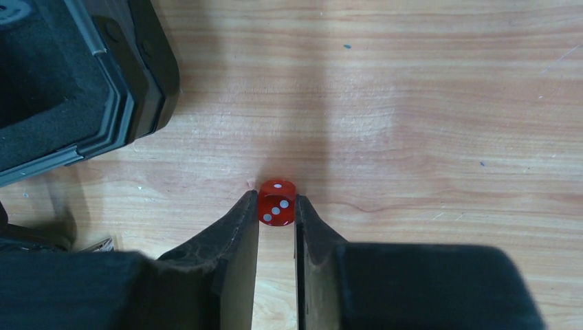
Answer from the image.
[request] What depth does the camera see the spot at (353, 27) at (inches)? Just the number.
[reply] 5
[request] How far would I have to move to get from the spot at (153, 227) to the spot at (353, 27) in a straight line (inches)? Just the number.
[reply] 6
[request] which one is more distant the spot at (184, 251) or the spot at (298, 207)
[reply] spot at (298, 207)
[request] Of the two, the spot at (68, 113) and the spot at (441, 116), which one is farther back?
[reply] spot at (441, 116)
